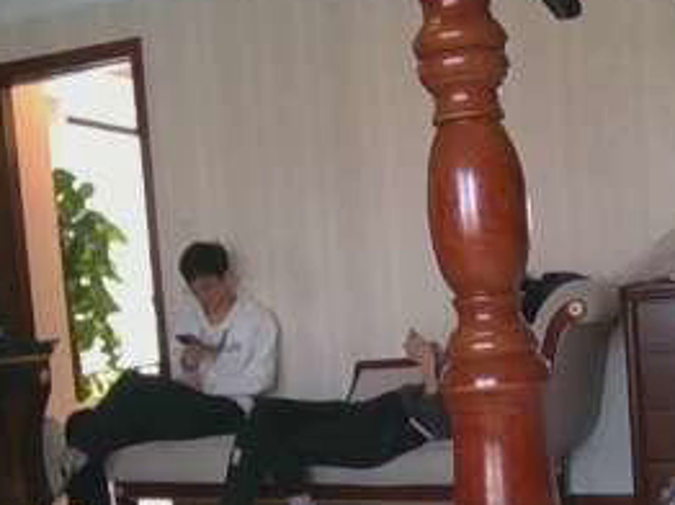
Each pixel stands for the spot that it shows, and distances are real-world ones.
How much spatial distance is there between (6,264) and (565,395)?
9.506 feet

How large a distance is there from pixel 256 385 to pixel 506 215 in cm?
350.1

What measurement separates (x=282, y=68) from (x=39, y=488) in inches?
76.16

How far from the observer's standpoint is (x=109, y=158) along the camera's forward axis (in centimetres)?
518.4

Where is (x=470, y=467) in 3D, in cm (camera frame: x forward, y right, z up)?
(77.3, 10.3, -16.7)

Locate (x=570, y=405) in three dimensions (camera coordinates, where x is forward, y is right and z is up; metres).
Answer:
(3.238, 0.762, -0.498)

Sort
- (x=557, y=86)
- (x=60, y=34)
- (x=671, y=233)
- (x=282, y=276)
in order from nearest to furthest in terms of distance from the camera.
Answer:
(x=671, y=233) < (x=557, y=86) < (x=282, y=276) < (x=60, y=34)

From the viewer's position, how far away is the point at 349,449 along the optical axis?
325.1 cm

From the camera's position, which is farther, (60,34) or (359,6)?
(60,34)

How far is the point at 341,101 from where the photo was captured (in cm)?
421.6

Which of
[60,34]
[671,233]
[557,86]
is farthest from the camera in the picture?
[60,34]

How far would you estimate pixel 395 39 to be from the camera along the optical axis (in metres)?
4.111

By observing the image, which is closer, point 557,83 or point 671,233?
point 671,233

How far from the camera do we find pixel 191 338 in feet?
13.749

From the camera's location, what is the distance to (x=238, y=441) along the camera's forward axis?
327.3 centimetres

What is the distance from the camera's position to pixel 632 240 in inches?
144.12

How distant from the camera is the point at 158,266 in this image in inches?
182.33

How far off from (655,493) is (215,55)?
2.588 m

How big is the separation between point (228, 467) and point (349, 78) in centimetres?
170.3

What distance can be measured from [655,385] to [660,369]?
5.3 centimetres

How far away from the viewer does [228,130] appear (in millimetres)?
4464

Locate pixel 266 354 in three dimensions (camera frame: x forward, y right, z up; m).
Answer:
(4.236, -0.284, -0.423)

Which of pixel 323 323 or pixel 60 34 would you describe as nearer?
pixel 323 323
